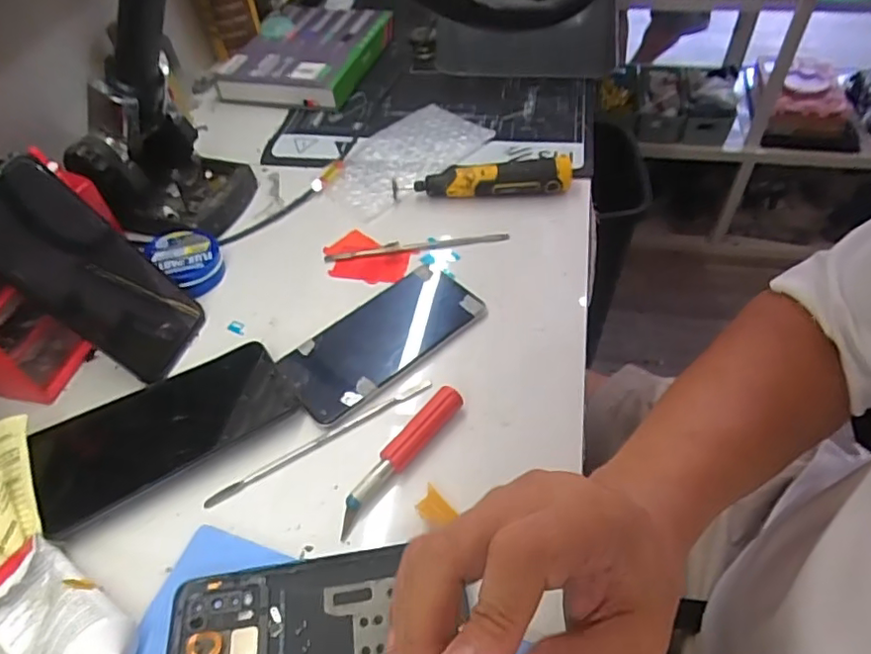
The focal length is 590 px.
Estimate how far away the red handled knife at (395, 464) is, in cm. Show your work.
Opposite edges: (459, 393), (341, 529)
Real span across the view ~ 11.7 cm
Span in the image = sqrt((459 - 341)**2 + (529 - 393)**2) = 180 px
Distance = focal length * real span / span in the image = 590 * 11.7 / 180 = 38.4 cm
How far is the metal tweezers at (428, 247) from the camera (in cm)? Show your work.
Opposite edges: (323, 257), (508, 235)
Real span across the view ~ 16.3 cm
Span in the image = sqrt((508 - 323)**2 + (257 - 235)**2) = 186 px
Distance = focal length * real span / span in the image = 590 * 16.3 / 186 = 51.7 cm
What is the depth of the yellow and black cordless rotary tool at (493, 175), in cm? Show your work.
Opposite edges: (392, 193), (573, 171)
Real span across the view ~ 16.9 cm
Span in the image = sqrt((573 - 392)**2 + (193 - 171)**2) = 182 px
Distance = focal length * real span / span in the image = 590 * 16.9 / 182 = 54.8 cm
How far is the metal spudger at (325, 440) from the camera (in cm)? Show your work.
Opposite edges: (203, 505), (430, 381)
Real span across the view ~ 17.7 cm
Span in the image = sqrt((430 - 203)**2 + (505 - 381)**2) = 259 px
Distance = focal length * real span / span in the image = 590 * 17.7 / 259 = 40.3 cm
